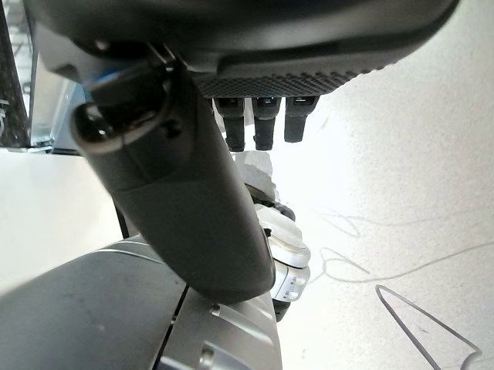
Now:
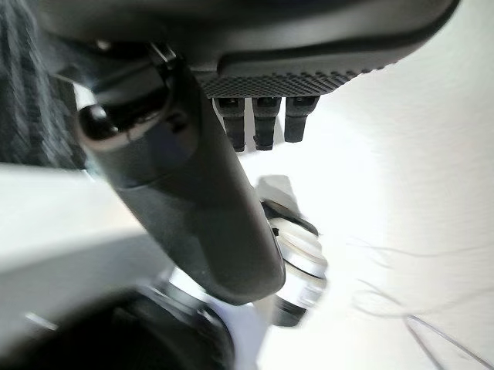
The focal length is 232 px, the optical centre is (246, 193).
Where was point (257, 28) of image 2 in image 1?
on the gripper
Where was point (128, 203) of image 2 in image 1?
on the gripper
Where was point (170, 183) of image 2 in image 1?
on the gripper
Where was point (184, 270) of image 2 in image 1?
on the gripper
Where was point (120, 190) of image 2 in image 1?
on the gripper
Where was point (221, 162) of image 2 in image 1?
on the gripper
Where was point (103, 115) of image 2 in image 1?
on the gripper
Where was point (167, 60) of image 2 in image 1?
on the gripper
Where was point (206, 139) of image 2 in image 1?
on the gripper
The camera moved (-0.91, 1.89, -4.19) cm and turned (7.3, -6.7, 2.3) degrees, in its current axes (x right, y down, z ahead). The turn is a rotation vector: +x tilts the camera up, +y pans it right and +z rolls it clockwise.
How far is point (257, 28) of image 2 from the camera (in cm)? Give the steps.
Match in image 1: it moves with the camera, so can't triangulate
Depth ~ 4.4 cm
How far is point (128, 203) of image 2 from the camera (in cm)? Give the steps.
Match in image 1: it moves with the camera, so can't triangulate
Depth ~ 6.7 cm
